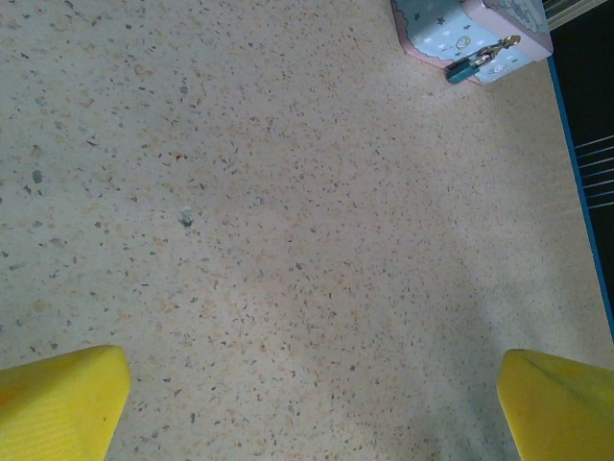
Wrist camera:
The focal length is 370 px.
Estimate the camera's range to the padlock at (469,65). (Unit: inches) 14.7
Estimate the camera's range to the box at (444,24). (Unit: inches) 12.5
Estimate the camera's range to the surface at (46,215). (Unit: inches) 6.0
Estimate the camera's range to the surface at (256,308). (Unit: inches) 8.0
